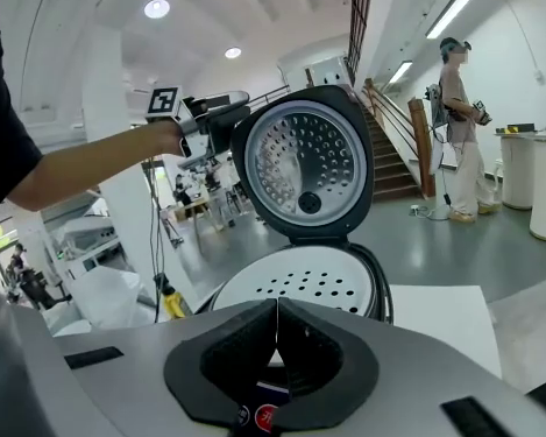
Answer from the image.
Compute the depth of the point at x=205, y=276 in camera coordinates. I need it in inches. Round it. 77 inches
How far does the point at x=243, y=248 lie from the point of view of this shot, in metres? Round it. 2.34 metres
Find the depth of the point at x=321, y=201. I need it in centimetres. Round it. 32 centimetres
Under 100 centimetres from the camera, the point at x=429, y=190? nope
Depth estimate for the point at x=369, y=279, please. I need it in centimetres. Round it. 20 centimetres
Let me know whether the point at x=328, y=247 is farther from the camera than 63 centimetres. nope
